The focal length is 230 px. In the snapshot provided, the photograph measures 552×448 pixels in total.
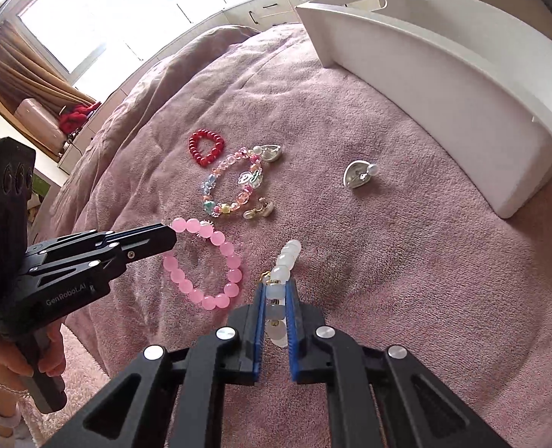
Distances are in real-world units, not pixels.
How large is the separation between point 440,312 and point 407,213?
70 mm

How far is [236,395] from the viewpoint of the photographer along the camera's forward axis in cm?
13.6

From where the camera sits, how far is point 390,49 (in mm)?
121

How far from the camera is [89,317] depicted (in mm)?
246

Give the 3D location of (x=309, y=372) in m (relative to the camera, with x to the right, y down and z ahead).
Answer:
(0.010, 0.046, 0.061)

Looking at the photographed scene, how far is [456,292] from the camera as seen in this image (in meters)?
0.104

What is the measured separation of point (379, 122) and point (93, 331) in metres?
0.433

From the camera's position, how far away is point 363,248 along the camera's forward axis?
14.9 centimetres

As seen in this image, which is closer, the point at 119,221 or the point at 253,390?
the point at 253,390

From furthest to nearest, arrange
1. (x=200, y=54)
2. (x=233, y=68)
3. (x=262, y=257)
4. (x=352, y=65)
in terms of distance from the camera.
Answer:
1. (x=200, y=54)
2. (x=233, y=68)
3. (x=352, y=65)
4. (x=262, y=257)

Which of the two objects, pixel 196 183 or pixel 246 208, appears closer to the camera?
pixel 246 208

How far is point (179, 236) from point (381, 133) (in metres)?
0.222

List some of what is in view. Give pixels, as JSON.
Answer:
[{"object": "white bead bracelet", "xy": [282, 272]}]

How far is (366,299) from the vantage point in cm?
13.2

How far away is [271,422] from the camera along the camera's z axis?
11.7 centimetres

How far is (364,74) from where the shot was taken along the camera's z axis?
0.668 ft

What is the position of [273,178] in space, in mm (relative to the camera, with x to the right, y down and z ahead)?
(-2, -43, 217)

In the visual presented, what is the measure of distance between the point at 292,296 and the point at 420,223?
3.94 inches
